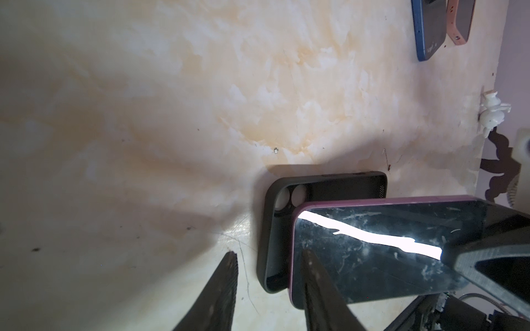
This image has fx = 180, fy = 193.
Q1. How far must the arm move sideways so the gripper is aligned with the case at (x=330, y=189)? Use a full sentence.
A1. Seen from the wrist camera, the case at (x=330, y=189) is offset from the fingertips by 2.1 inches to the right.

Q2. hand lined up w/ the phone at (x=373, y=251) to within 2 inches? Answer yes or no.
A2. No

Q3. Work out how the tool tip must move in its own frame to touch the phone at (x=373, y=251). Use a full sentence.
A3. In the end effector's own frame, reaching the phone at (x=373, y=251) takes a move of 2.8 inches to the right, 0.8 inches down and 0.9 inches forward.

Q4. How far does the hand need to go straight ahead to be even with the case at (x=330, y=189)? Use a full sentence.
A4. The forward offset of the case at (x=330, y=189) from the gripper's fingertips along the tool axis is 2.4 inches.

